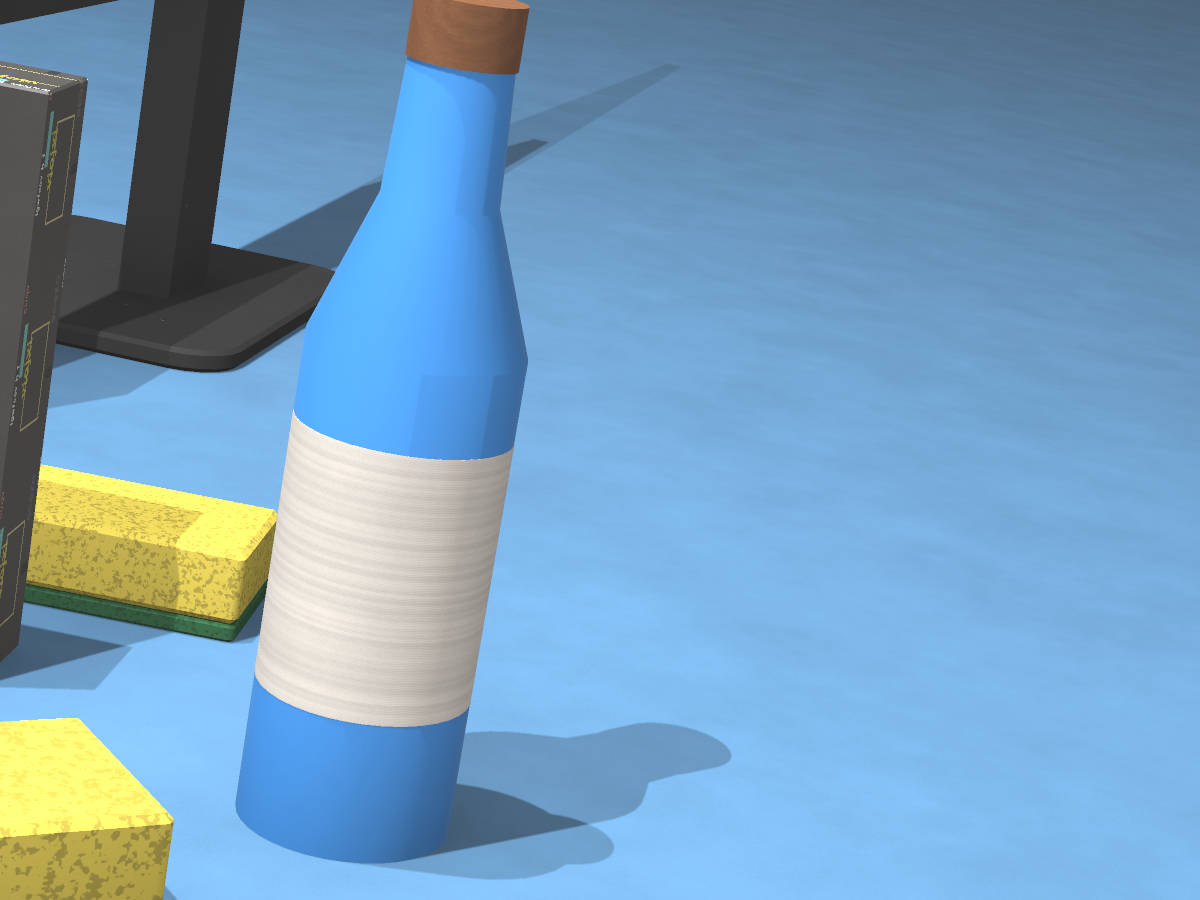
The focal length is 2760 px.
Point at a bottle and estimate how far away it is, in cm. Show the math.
Position in the image: (396, 474)
Endpoints: (293, 410), (513, 443)
Size in pixels = sqrt((513 - 293)**2 + (443 - 410)**2) = 222 px
Actual size ~ 5.9 cm
Depth = focal length * actual size / size in pixels = 2760 * 5.9 / 222 = 73.4 cm
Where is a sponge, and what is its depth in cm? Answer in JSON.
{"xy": [148, 554], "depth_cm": 88.6}
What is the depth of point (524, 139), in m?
1.971
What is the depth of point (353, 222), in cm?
158.0
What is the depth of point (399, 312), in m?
0.711
